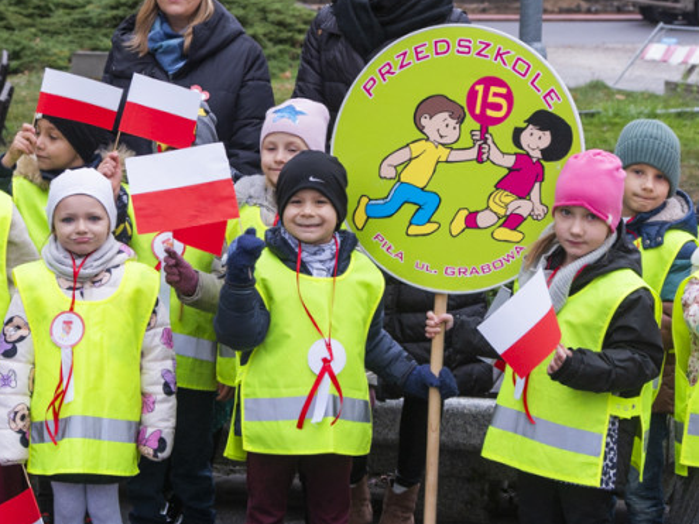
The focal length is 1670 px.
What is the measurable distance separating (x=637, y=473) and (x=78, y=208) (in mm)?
2018

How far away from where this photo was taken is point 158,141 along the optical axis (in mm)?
5574

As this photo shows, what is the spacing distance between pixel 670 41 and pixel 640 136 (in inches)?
652

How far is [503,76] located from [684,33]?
895 inches

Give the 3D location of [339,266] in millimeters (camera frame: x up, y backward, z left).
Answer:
(-13, -5239, 32)

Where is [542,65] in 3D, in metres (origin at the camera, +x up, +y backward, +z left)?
(0.63, -5.45, -0.62)

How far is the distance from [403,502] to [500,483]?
0.52m

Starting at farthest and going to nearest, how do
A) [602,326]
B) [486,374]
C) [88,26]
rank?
[88,26], [486,374], [602,326]

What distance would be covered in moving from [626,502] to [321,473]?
3.78 feet

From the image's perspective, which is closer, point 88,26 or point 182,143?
point 182,143

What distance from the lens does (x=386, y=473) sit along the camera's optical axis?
6.44 m

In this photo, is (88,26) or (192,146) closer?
(192,146)

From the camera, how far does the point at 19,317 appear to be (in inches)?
207

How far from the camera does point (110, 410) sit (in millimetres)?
5229

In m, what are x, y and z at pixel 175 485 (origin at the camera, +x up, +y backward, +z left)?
(-0.79, -5.87, 0.61)

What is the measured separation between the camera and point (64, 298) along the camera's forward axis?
5.26 metres

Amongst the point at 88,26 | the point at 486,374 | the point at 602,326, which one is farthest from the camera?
the point at 88,26

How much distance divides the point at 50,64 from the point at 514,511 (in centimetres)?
1527

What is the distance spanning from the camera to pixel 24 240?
5.59m

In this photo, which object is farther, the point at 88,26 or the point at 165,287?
the point at 88,26

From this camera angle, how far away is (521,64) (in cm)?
542

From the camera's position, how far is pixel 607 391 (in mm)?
5089

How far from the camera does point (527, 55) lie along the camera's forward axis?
544 centimetres
